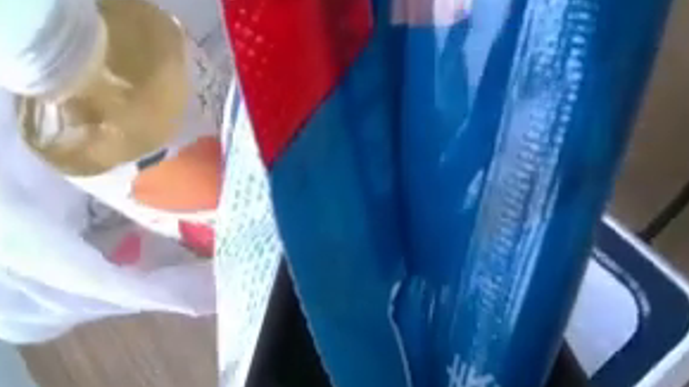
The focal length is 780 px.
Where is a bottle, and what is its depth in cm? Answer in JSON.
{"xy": [117, 89], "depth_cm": 24.9}
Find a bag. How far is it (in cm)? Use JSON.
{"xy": [51, 264], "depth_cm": 33.2}
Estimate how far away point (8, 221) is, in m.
0.342
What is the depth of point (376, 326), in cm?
6.6
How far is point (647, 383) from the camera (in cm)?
23.7
